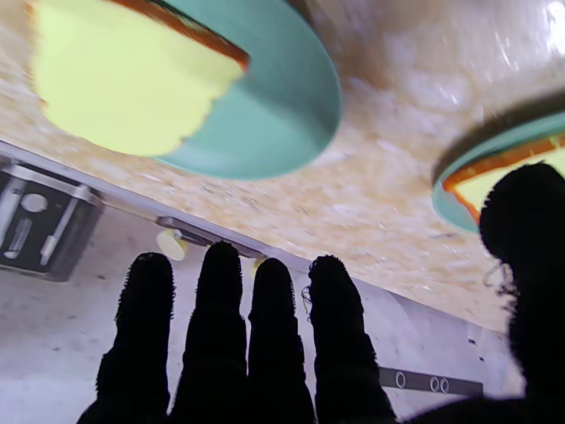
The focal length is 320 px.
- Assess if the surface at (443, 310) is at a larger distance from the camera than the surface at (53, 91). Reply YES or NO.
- YES
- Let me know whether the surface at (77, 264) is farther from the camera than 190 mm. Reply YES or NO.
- YES
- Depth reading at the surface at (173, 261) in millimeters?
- 443 mm
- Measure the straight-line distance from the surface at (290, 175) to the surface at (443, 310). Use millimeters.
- 677 mm
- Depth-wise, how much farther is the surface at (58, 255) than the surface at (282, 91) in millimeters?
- 151 mm
